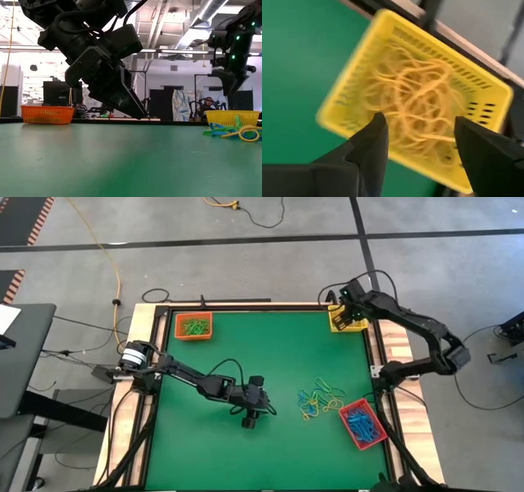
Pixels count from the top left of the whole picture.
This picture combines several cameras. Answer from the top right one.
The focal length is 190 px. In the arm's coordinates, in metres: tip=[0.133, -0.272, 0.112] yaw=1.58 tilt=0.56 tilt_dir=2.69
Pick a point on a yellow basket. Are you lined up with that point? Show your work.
Yellow basket: pixel (349, 110)
Spot straight below the gripper: (394, 120)
Error right in the picture ≈ -0.042 m
Error up in the picture ≈ 0.009 m
Picture right, in the arm's axes = (cos(yaw), sin(yaw)) = (cos(1.58), sin(1.58)) = (-0.009, 1.000)
Picture up, in the arm's axes = (-sin(yaw), cos(yaw)) = (-1.000, -0.009)
Move = error right × picture right + error up × picture up = -0.042 × (-0.009, 1.000) + 0.009 × (-1.000, -0.009) = (-0.009, -0.042) m
Target = tip + move = (0.133, -0.272) + (-0.009, -0.042) = (0.124, -0.314) m
Distance to move = √((-0.009)² + (-0.042)²) = 0.043 m
Lined up (within 0.02 m)? 0.043 ≥ 0.02, so no
